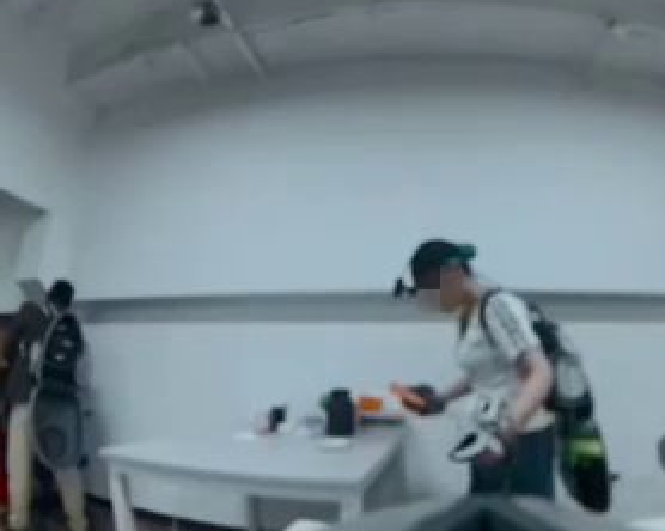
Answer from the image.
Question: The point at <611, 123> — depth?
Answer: It's roughly 5.9 ft from the lens.

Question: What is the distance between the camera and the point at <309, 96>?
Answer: 8.1 ft from the camera.

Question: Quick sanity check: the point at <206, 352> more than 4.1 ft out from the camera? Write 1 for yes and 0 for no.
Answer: 1

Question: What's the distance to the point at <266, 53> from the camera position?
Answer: 8.3 ft, roughly.

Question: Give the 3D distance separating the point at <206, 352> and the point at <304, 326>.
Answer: Looks like 2.2 ft.

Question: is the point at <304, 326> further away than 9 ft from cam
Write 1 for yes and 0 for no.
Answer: 0

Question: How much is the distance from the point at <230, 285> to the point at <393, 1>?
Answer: It's about 6.2 ft.

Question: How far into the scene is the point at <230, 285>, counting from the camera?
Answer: I'd estimate 7.5 ft.

